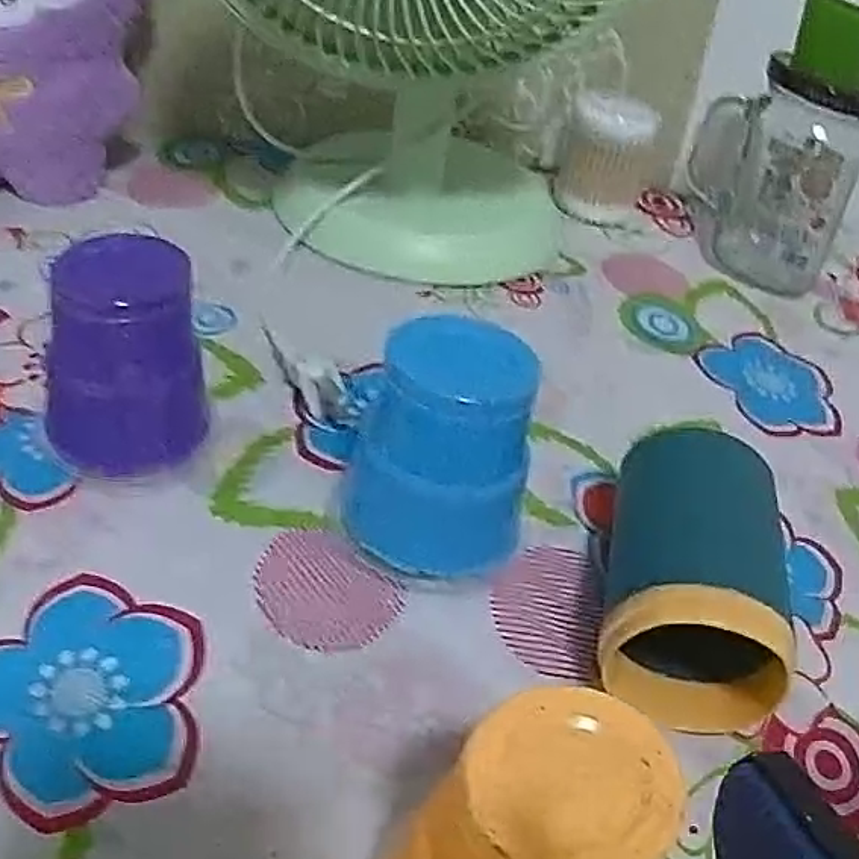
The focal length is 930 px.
Query: To centre the purple plush toy in the photo, should the camera be panned right or left?
Result: left
Query: Would turning the camera left swing it away from or toward the purple plush toy?
Result: toward
Query: Which way, left or right in the image, would the blue cup at x=443, y=440 be shoved if the purple cup at x=123, y=365 were pushed straight into it?
Result: right
Query: Told to pick the object farther right in the photo, which should the robot choose: the blue cup at x=443, y=440 or the purple cup at x=123, y=365?
Result: the blue cup
Query: Relative to the blue cup at x=443, y=440, does the purple plush toy belong to the foreground or the background of the shot?
Result: the background
Query: With a close-up lens at one fixed working distance, which of the blue cup at x=443, y=440 or the purple plush toy would take less scanning to image completely?
Result: the blue cup
